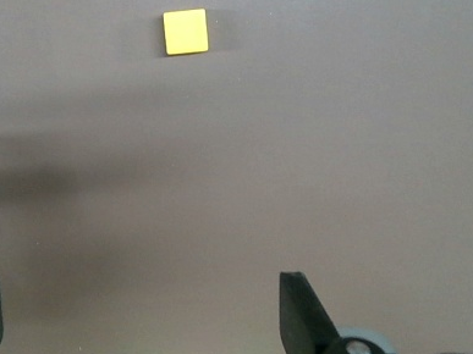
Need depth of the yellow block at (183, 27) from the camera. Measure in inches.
22.4
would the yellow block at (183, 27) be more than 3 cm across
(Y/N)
Y
